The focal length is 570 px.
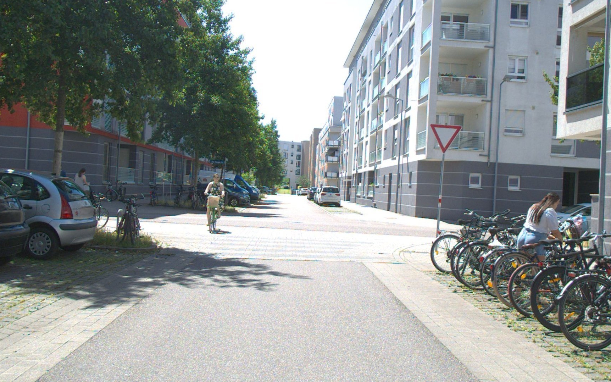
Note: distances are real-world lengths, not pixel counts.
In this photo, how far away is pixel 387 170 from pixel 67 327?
38041 millimetres

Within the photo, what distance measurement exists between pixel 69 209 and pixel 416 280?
250 inches

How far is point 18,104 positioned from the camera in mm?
13269

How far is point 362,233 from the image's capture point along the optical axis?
806 inches

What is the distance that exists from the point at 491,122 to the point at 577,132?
16.5 meters

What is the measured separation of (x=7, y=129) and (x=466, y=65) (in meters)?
25.6

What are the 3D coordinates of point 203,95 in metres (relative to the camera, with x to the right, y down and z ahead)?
(-5.50, -4.87, 30.71)

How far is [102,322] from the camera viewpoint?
618 cm

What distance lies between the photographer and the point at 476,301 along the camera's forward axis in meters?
8.05

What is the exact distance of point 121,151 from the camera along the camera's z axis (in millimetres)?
40278

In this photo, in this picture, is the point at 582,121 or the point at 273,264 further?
the point at 582,121

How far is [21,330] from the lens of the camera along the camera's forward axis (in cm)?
594

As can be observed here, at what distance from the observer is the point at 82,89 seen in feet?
43.2

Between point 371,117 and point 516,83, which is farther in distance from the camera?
point 371,117

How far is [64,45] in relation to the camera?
12.2 meters

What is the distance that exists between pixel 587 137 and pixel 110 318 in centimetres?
1383

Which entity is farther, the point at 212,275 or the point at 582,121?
the point at 582,121

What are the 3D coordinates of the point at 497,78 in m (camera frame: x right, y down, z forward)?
(10.44, -5.81, 30.97)

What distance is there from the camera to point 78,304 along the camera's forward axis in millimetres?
7294

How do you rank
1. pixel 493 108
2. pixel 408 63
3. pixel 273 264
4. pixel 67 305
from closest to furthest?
pixel 67 305, pixel 273 264, pixel 493 108, pixel 408 63

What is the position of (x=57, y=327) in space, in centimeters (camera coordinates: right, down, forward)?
(-260, 137, 603)

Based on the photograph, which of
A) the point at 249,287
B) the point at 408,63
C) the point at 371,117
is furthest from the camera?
the point at 371,117

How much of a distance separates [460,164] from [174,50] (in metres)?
21.0
